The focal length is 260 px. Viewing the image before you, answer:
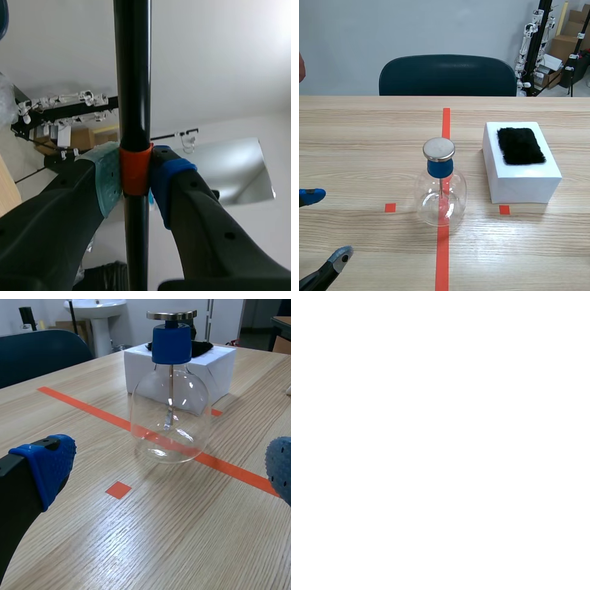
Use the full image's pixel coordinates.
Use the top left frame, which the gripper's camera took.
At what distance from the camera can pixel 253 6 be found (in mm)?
1291

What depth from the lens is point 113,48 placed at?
151.2cm

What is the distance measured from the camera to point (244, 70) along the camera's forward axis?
1739mm

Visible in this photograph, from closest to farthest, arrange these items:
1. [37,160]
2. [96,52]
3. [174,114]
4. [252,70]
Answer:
1. [96,52]
2. [252,70]
3. [37,160]
4. [174,114]

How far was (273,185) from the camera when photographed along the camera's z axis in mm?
2147

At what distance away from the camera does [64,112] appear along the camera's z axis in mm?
1828

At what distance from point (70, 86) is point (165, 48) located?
28.09 inches

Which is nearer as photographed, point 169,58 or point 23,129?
point 169,58

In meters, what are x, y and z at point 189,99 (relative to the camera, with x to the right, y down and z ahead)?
(0.346, -0.366, 2.031)

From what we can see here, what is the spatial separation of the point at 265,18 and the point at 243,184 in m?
1.388

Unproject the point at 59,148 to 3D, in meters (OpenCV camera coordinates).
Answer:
(-0.622, 0.024, 1.901)

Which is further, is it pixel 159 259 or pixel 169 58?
pixel 159 259

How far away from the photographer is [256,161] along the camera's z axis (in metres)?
2.263

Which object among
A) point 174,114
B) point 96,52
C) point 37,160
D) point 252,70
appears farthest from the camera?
point 174,114

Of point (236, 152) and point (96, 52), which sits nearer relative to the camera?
point (96, 52)

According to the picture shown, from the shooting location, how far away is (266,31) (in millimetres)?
1432

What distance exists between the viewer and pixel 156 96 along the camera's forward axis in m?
1.968

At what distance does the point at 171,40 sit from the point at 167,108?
72.0 centimetres

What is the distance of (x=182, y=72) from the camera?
5.681 feet

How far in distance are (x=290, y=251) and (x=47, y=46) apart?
2260mm

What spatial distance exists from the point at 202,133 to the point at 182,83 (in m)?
0.754

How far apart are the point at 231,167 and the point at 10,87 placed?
1.840 metres

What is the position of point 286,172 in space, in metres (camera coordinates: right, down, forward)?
(1.225, 0.233, 2.149)
